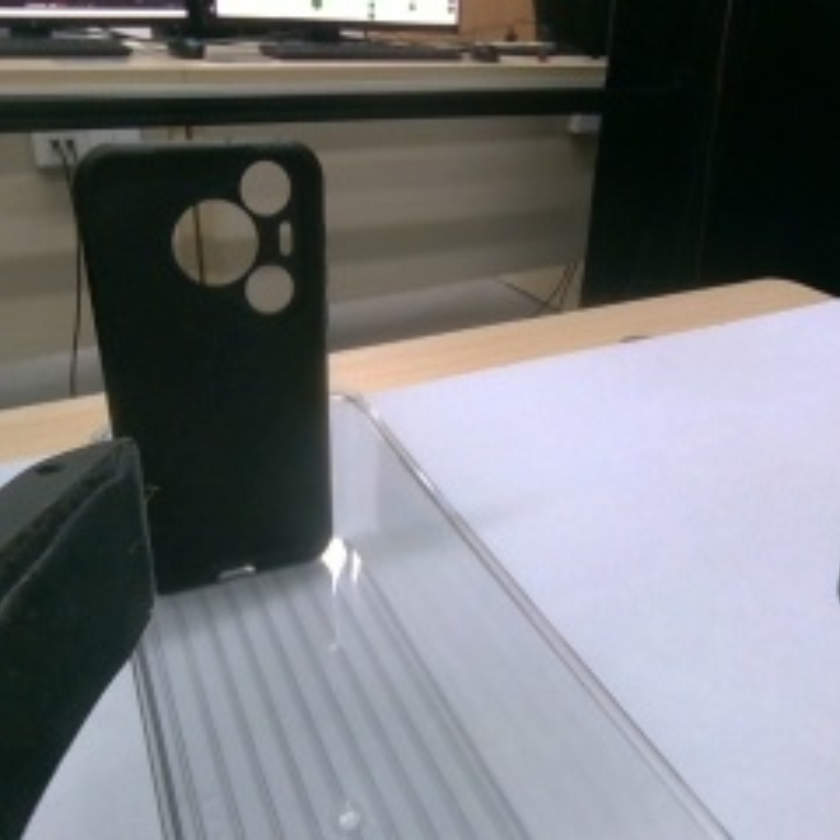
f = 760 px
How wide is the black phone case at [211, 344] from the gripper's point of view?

Approximately 7.5 cm.

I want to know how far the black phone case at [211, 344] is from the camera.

Approximately 26.6 cm.

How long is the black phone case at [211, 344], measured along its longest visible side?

Approximately 16.3 cm.

